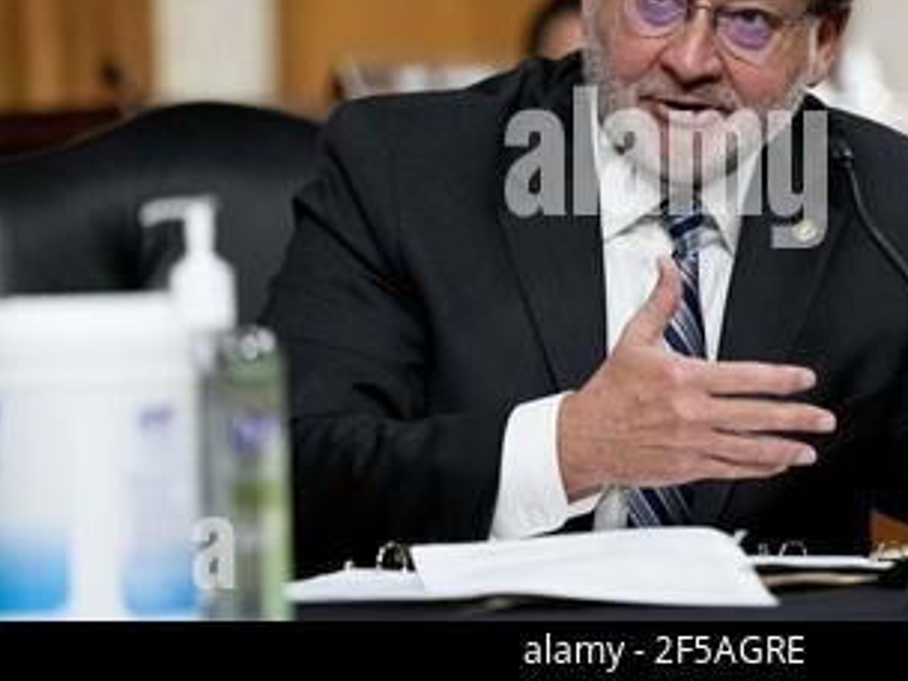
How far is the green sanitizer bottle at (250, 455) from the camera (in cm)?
465.4
